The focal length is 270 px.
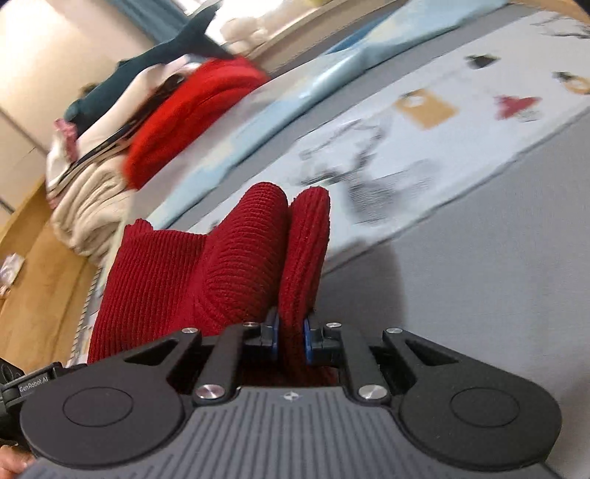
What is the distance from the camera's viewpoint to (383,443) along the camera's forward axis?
41mm

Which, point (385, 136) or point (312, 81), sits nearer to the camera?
point (385, 136)

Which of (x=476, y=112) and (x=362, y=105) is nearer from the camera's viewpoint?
(x=476, y=112)

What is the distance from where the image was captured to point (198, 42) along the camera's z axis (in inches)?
29.19

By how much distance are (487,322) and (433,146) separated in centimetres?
23.3

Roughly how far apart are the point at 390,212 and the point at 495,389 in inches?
10.44

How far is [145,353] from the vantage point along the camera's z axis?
75 millimetres

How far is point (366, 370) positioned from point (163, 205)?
93.3 cm

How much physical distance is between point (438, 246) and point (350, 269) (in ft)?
0.318

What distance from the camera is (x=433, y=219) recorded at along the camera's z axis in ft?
0.840

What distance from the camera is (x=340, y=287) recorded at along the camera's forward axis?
28.8 cm

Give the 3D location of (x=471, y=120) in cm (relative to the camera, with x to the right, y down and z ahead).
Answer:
(23.6, -17.1, 28.4)

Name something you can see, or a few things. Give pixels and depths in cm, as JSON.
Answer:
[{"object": "white printed cloth", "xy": [424, 155], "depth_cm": 30.7}, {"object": "pale blue sheet", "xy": [258, 125], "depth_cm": 69.4}, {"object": "grey bed", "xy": [479, 294], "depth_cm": 19.0}]

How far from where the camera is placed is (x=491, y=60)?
12.05 inches

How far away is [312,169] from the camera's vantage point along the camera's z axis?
447 millimetres

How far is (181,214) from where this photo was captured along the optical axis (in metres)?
0.770

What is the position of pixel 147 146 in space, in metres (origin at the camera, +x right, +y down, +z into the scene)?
(-0.477, -0.337, 0.773)

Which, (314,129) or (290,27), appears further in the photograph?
(290,27)
